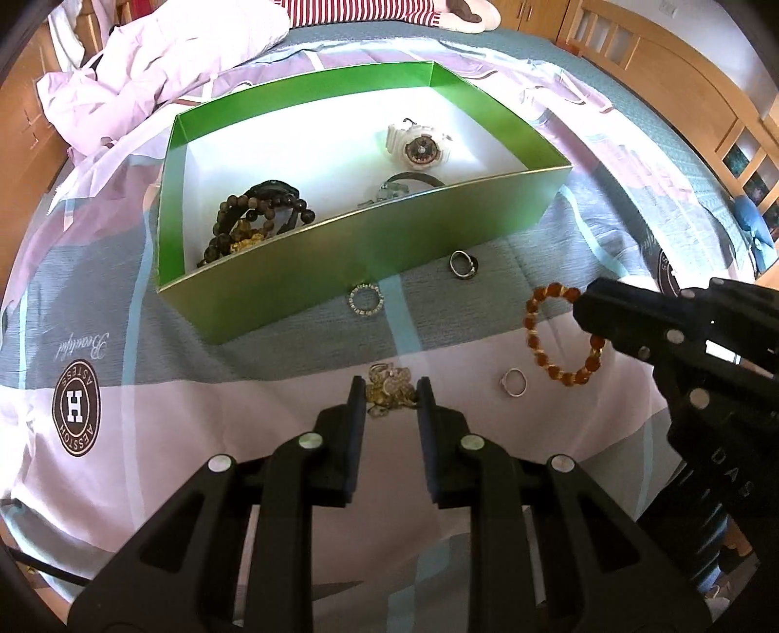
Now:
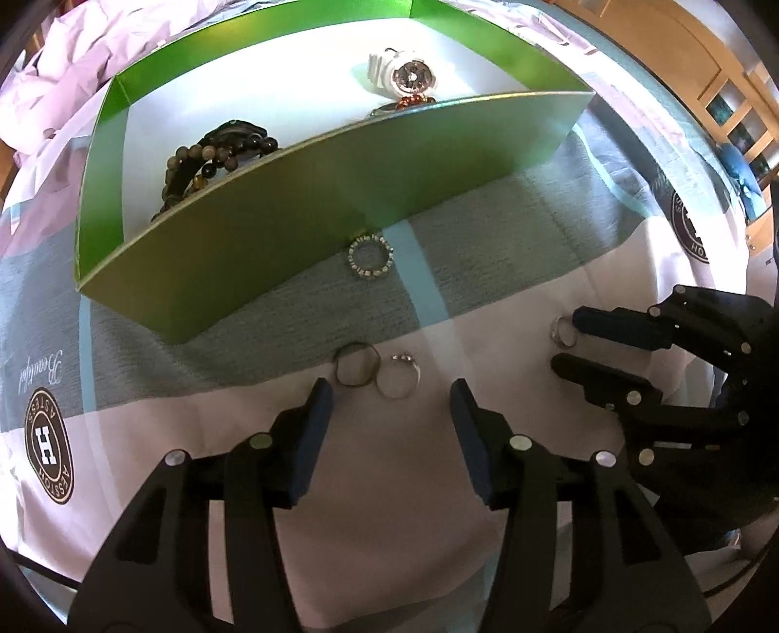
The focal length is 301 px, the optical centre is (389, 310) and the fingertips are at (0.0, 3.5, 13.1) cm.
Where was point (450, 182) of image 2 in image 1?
[435, 247]
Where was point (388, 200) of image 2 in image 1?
[386, 259]
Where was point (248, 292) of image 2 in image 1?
[273, 315]
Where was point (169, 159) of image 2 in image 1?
[222, 203]
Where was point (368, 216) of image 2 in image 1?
[368, 270]
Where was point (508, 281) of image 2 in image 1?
[474, 329]
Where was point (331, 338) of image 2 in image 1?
[329, 355]
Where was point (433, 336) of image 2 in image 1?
[407, 362]
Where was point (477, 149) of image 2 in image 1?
[466, 221]
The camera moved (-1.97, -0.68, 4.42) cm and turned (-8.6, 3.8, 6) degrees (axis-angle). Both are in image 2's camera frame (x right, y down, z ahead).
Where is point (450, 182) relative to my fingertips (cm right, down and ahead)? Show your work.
Match in image 1: (435, 247)
Lens distortion: too large to triangulate
Estimated depth: about 14.0 cm
Right of the camera: about 3.1 cm
Down from the camera: about -6.5 cm
Offset = (right, down, depth) - fingertips = (3.1, -6.5, 14.0) - (0.0, 3.5, 13.1) = (3.1, -10.0, 0.9) cm
Between the fingers? no
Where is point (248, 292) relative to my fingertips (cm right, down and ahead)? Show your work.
Match in image 1: (273, 315)
Lens distortion: too large to triangulate
Estimated depth: about 12.0 cm
Right of the camera: about -6.1 cm
Down from the camera: about -0.8 cm
Offset = (right, down, depth) - fingertips = (-6.1, -0.8, 12.0) - (0.0, 3.5, 13.1) = (-6.1, -4.3, -1.1) cm
Between the fingers? no
